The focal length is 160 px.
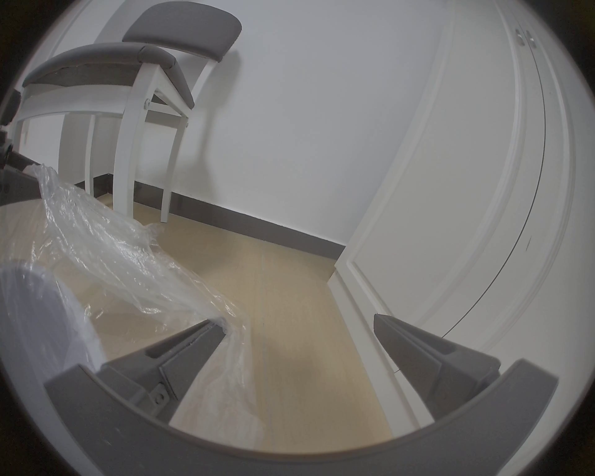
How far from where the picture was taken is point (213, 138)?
0.49m

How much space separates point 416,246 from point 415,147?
0.29 metres

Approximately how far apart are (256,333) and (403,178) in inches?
21.59

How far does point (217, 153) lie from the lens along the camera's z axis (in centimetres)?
51.6

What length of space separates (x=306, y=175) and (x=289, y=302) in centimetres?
47.6

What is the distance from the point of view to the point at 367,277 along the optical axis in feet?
1.39

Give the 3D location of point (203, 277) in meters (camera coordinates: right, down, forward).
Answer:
(-0.259, 0.106, 0.396)

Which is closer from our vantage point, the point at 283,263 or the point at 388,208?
the point at 388,208

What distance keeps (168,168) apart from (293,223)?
53.4 cm

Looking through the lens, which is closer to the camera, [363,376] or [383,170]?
[363,376]

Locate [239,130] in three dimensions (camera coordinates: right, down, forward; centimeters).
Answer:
(-21.0, -39.2, 49.2)

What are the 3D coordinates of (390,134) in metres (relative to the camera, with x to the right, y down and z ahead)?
(0.420, -0.470, 0.576)

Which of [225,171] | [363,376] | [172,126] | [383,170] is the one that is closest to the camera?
[363,376]

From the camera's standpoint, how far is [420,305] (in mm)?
260

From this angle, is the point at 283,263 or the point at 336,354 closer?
the point at 336,354

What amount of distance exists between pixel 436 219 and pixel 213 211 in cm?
72.9

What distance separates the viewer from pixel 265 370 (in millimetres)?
258

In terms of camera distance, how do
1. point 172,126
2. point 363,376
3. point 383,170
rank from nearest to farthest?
point 363,376 < point 172,126 < point 383,170

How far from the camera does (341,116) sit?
520 mm

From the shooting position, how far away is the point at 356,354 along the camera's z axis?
0.36 metres

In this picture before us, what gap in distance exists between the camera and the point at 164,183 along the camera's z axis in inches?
20.12

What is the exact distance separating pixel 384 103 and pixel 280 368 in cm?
96.6

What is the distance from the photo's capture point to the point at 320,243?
0.78m
